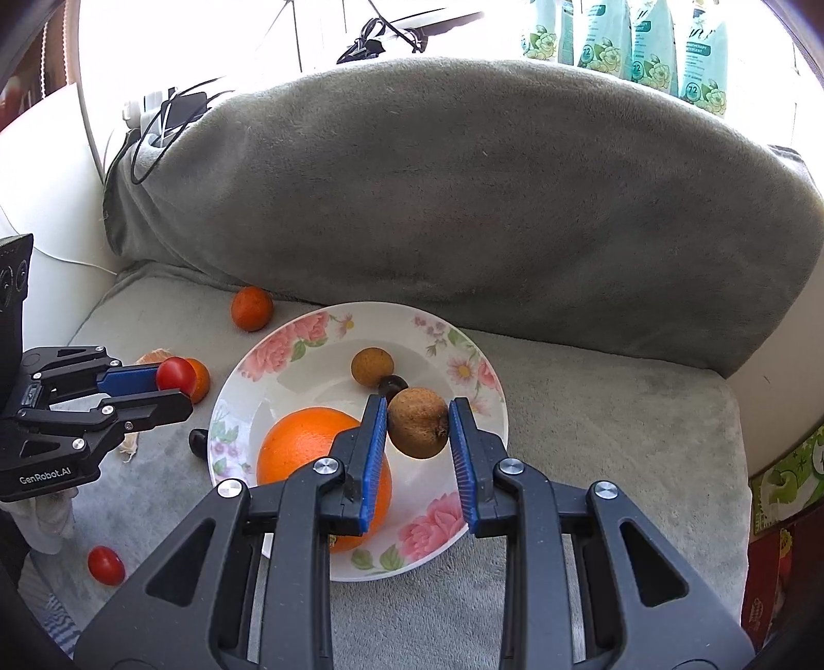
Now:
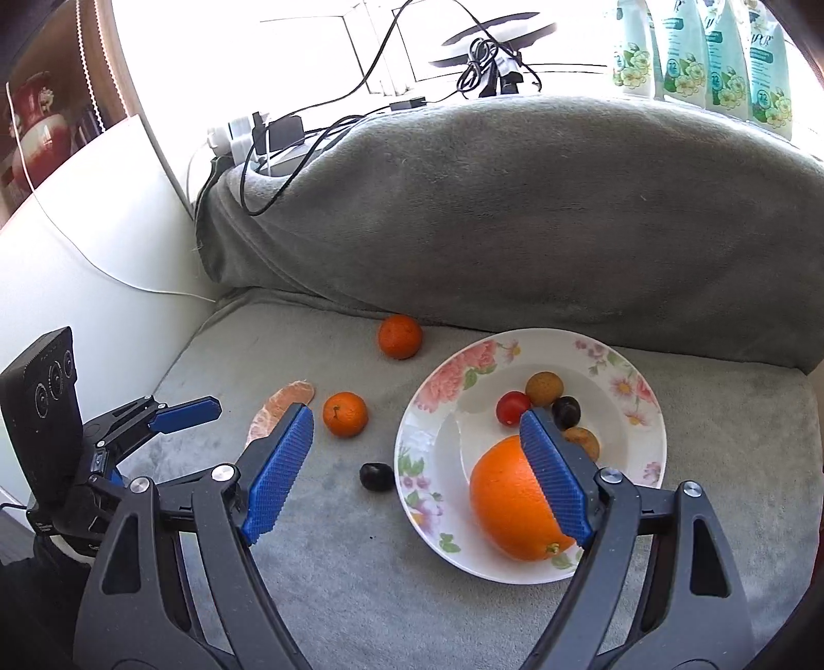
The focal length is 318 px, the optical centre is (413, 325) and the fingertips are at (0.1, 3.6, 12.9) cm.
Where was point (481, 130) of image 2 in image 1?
[319, 94]
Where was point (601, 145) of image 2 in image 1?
[434, 98]
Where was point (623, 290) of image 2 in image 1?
[473, 264]
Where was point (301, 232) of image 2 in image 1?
[175, 202]
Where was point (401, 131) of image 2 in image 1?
[253, 100]
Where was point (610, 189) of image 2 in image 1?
[446, 146]
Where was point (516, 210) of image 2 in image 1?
[348, 173]
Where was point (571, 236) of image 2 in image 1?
[408, 201]
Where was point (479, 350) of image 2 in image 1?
[311, 321]
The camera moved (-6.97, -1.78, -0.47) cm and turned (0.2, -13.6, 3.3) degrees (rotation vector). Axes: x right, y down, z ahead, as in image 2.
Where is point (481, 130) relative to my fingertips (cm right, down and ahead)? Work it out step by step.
In image 1: (319, 94)
Lens distortion: too large to triangulate
Depth by eye: about 16.3 cm
Right of the camera: about 4.1 cm
Down from the camera: about -11.8 cm
From the fingertips = (right, down, depth) - fingertips = (4.1, -11.8, 16.3) - (0.1, 3.6, 12.9) = (4.0, -15.4, 3.4) cm
Would the fingertips close on that exact spot? no
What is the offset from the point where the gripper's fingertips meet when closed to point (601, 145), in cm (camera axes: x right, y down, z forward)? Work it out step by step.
In image 1: (434, 98)
Lens distortion: too large to triangulate
Depth by eye: about 13.4 cm
Right of the camera: about 10.5 cm
Down from the camera: about -10.1 cm
From the fingertips = (right, down, depth) - fingertips = (10.5, -10.1, 13.4) - (0.1, 3.6, 12.9) = (10.4, -13.7, 0.5) cm
Would the fingertips close on that exact spot? no
